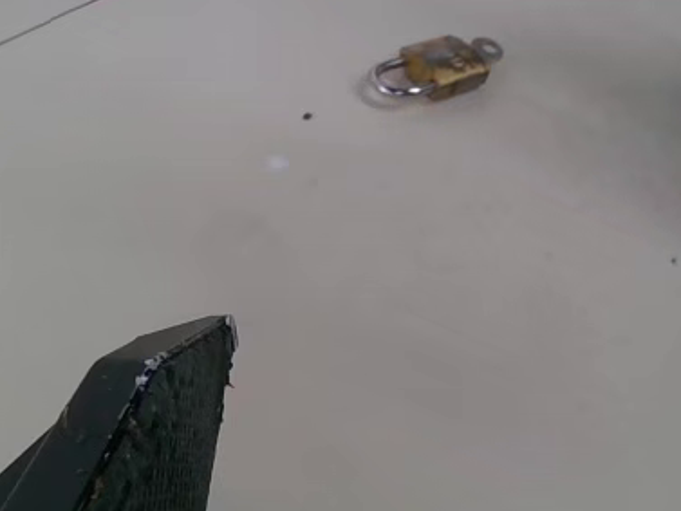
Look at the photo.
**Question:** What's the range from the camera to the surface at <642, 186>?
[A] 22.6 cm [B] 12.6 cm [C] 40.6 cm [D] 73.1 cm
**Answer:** [A]

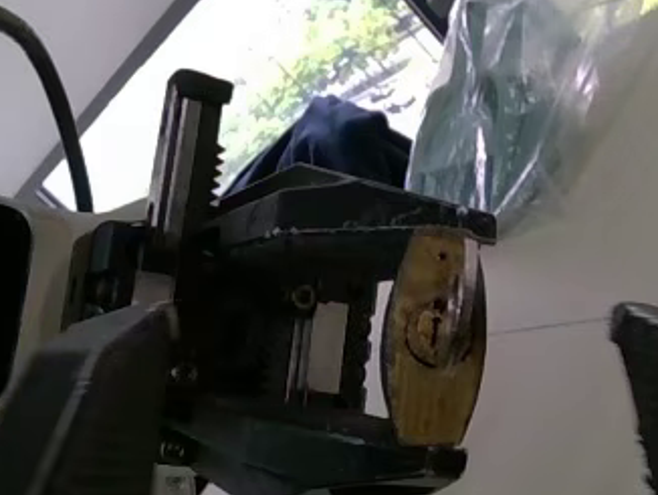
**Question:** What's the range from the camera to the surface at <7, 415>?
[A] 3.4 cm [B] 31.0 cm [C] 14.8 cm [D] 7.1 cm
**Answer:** [D]

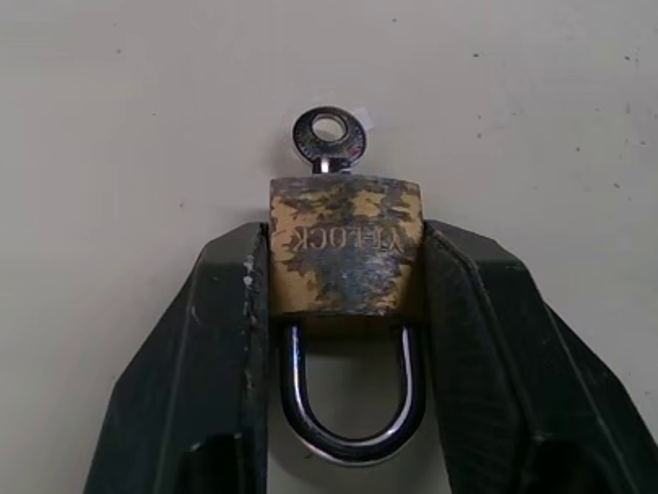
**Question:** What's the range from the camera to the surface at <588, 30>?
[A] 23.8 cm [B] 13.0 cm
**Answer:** [B]

